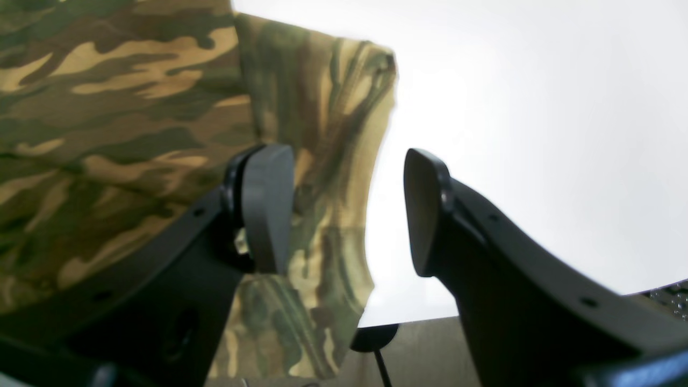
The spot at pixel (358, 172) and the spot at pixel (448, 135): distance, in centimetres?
7.4cm
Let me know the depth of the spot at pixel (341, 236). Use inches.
8.1in
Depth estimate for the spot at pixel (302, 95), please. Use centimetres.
19.1cm
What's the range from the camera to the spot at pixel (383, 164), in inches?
8.5in
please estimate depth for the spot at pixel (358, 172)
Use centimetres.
20.4cm
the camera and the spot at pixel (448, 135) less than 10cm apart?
No
